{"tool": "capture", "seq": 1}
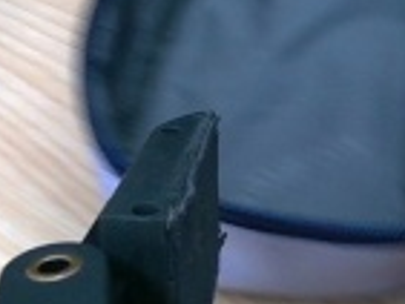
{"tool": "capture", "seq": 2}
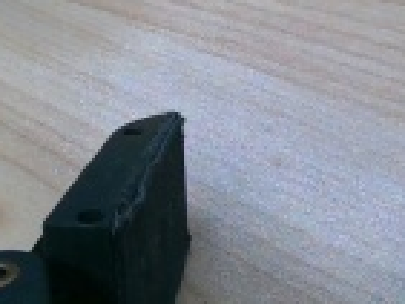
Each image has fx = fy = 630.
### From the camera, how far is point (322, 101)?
Approximately 0.121 metres

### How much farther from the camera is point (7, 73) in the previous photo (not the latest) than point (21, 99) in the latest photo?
0.113 metres

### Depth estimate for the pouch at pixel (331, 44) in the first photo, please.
Approximately 0.203 metres

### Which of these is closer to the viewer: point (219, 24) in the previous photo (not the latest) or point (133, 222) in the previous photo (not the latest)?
Point (133, 222) in the previous photo (not the latest)

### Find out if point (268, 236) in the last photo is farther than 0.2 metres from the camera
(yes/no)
No

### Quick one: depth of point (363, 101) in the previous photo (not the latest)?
Approximately 0.188 metres

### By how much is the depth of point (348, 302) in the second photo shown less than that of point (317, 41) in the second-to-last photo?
0.104 metres

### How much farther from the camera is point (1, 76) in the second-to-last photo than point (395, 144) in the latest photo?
0.127 metres

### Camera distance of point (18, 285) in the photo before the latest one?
Approximately 0.071 metres

